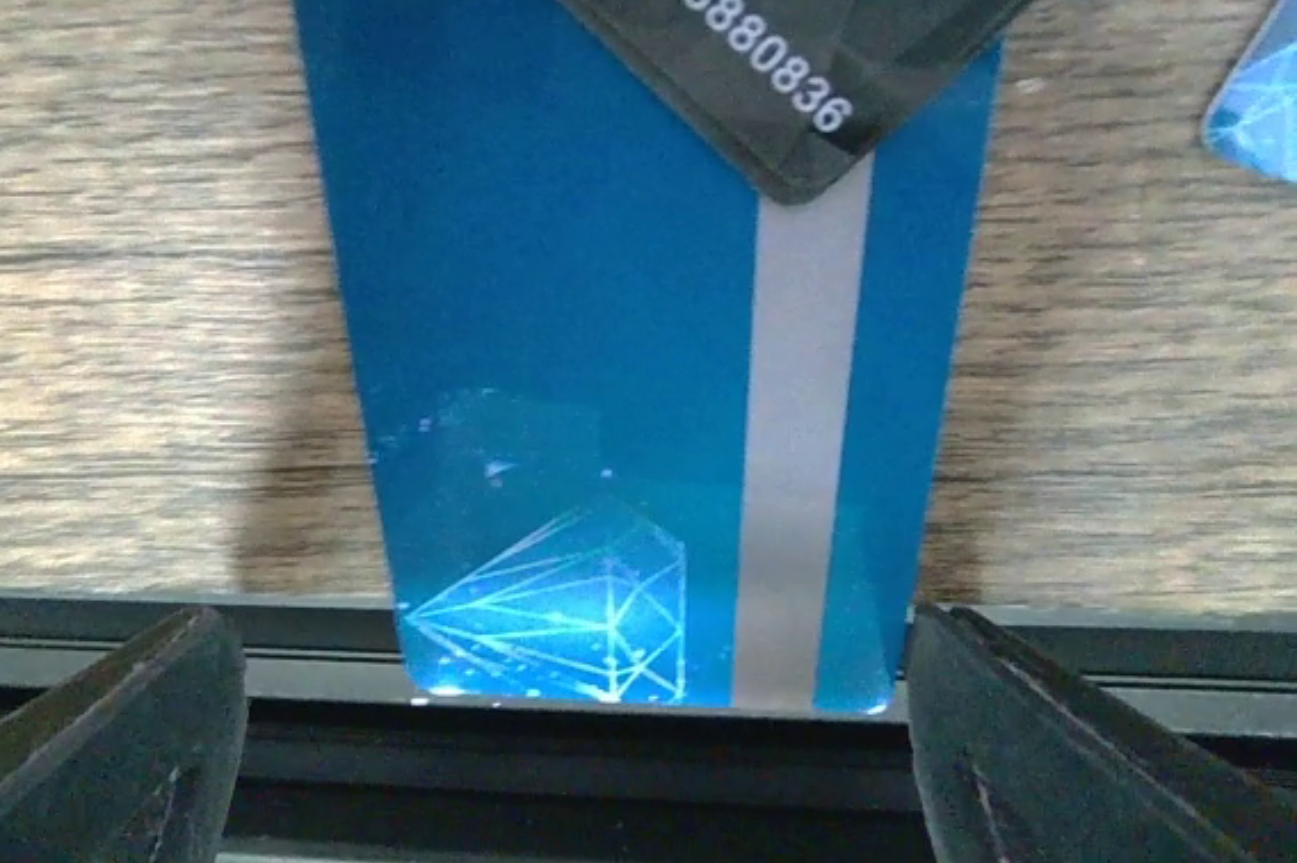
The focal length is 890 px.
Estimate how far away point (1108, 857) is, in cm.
6.3
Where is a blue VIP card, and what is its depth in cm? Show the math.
Location: (654, 386)
Edges: (340, 266), (960, 298)
Span in pixels = sqrt((960 - 340)**2 + (298 - 266)**2) = 621 px
Physical span ~ 5.4 cm
Distance from the camera = focal length * physical span / span in pixels = 890 * 5.4 / 621 = 7.7 cm
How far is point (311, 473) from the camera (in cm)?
9.1
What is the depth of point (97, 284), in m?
0.083
